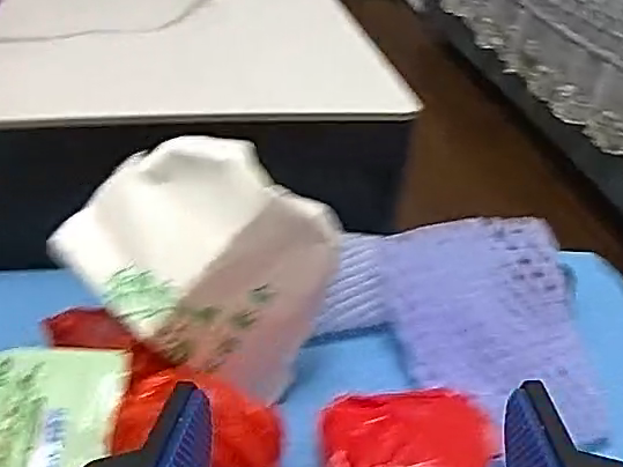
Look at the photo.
If the photo were rotated a quarter turn clockwise, would the white paper bag at pixel x=209, y=259 end up nearer the bottom or top?
top
To protect a centred gripper from the white paper bag at pixel x=209, y=259, on which side should a bumper pad go, left or right?
left
